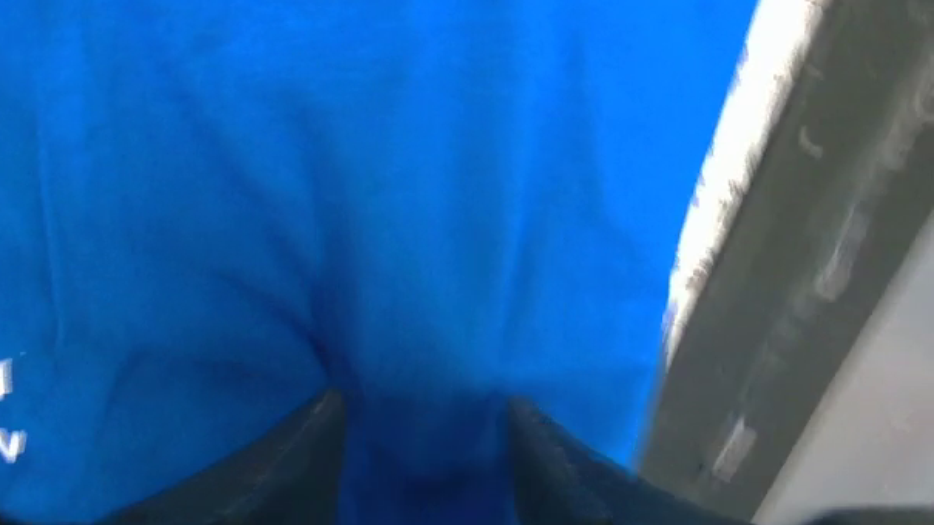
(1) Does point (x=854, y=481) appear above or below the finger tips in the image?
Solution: Below.
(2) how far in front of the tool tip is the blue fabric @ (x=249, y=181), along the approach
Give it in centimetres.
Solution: ~3.3cm.
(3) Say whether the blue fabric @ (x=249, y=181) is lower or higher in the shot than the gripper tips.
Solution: Higher.
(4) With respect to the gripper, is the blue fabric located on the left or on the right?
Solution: Left.
